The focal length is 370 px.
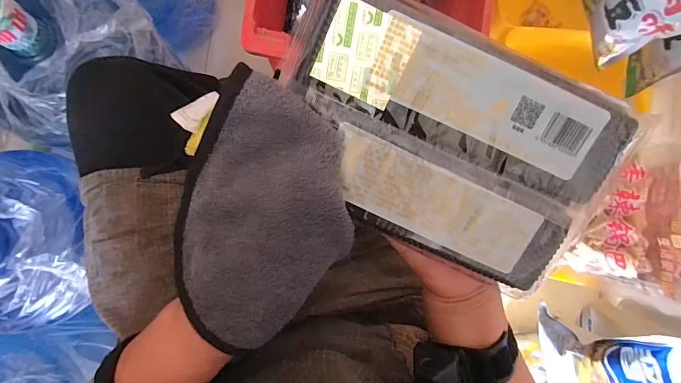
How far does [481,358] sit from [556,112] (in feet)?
0.65

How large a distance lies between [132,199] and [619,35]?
0.65 meters

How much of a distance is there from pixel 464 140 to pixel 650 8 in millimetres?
438

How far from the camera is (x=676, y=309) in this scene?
0.54m

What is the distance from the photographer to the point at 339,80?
0.20 m

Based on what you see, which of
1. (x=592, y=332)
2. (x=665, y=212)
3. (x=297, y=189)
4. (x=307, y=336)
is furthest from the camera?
(x=592, y=332)

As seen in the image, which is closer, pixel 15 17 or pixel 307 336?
pixel 307 336

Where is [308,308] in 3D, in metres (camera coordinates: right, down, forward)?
(-0.032, 0.116, 0.362)

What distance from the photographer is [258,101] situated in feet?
0.63

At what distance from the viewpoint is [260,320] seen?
0.23m

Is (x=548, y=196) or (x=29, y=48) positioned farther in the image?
(x=29, y=48)

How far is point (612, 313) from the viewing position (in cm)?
52.4

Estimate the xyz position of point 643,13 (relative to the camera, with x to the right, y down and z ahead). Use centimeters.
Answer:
(37.7, -22.1, 45.4)

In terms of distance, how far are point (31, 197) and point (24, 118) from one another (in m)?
0.12

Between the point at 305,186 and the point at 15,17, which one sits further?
the point at 15,17

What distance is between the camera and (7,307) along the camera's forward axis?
499 mm

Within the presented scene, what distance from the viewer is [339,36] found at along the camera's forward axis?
0.20 m

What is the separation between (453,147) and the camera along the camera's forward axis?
0.21 m

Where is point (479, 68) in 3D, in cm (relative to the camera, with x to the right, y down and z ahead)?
(7.4, -6.5, 19.3)

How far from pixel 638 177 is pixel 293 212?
0.43 metres

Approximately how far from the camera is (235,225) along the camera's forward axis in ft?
0.69

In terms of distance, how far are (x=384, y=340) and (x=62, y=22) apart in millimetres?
597

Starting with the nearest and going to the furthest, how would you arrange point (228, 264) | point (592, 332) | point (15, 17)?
point (228, 264) < point (15, 17) < point (592, 332)
